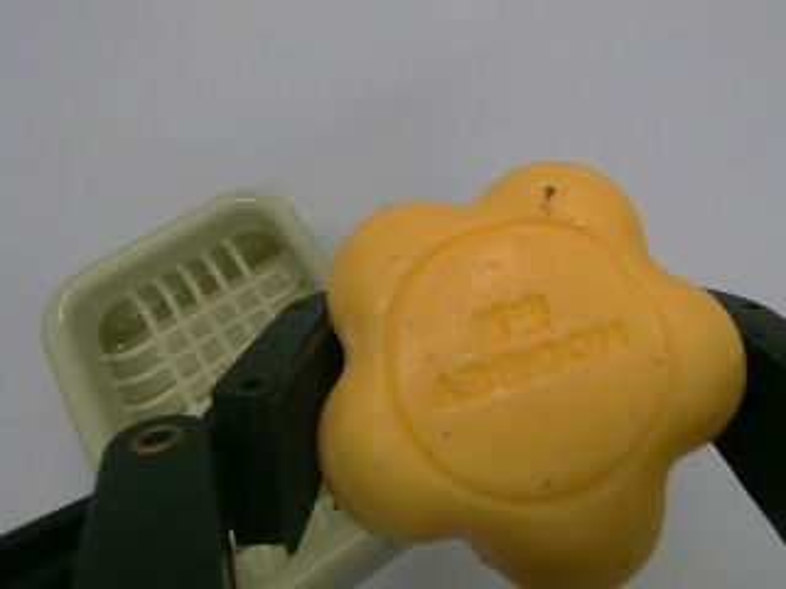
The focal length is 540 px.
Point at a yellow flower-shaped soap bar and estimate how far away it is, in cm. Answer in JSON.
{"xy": [544, 374], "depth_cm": 6.7}
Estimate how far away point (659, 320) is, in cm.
7.0
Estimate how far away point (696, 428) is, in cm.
7.1
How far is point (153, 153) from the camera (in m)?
0.225
